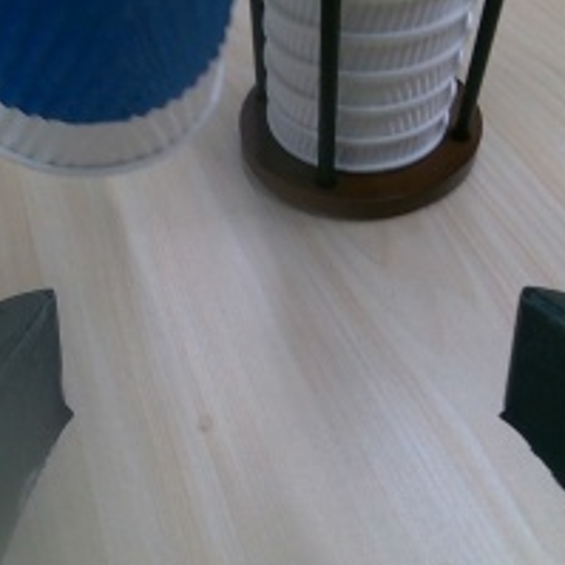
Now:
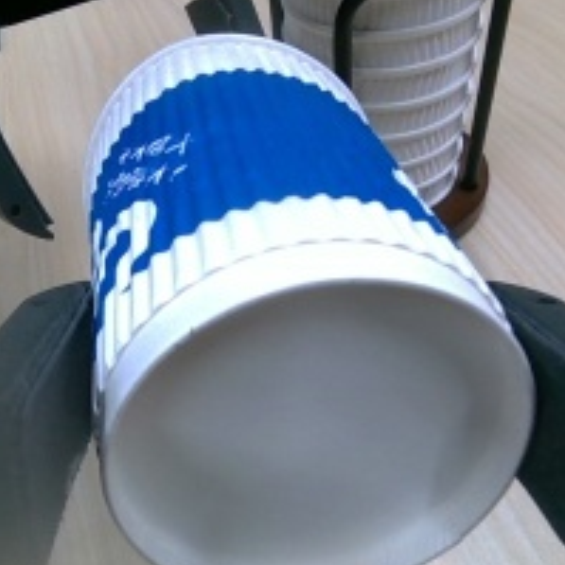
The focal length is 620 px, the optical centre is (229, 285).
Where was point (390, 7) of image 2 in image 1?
out of view
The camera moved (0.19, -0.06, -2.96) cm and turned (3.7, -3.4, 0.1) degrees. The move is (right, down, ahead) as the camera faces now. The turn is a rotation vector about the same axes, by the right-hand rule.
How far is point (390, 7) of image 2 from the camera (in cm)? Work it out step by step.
Same point in image 1: out of view, so can't triangulate
Depth ~ 20.8 cm
